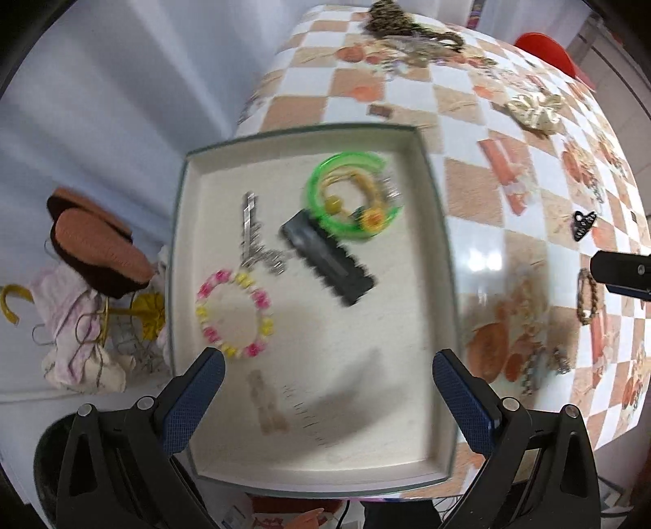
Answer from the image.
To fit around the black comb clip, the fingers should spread three centimetres.
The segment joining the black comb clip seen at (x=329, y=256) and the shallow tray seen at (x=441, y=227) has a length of nine centimetres.
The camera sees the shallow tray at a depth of seventeen centimetres.
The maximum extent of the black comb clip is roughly eight centimetres.
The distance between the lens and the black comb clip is nineteen centimetres.
